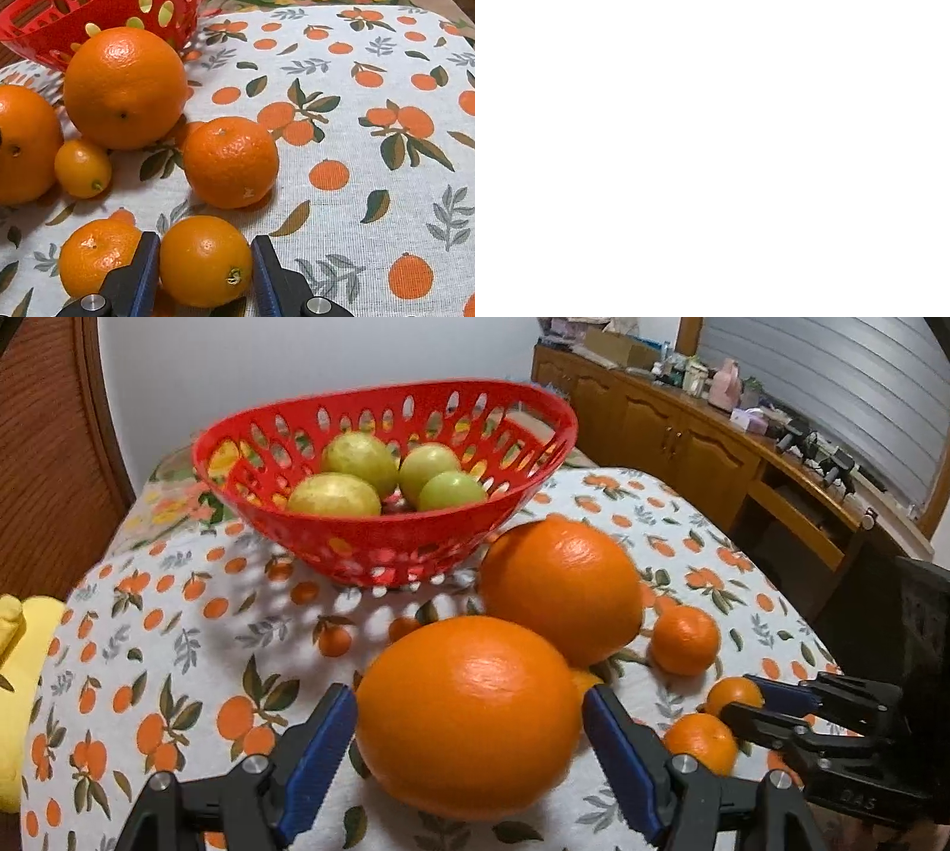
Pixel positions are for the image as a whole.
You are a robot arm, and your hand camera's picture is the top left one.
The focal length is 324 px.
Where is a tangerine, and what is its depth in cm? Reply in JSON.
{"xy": [232, 161], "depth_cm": 13.8}
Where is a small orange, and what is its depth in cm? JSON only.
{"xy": [205, 263], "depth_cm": 10.6}
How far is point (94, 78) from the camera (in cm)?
16.1
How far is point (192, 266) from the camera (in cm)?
10.7
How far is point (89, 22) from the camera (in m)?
0.197
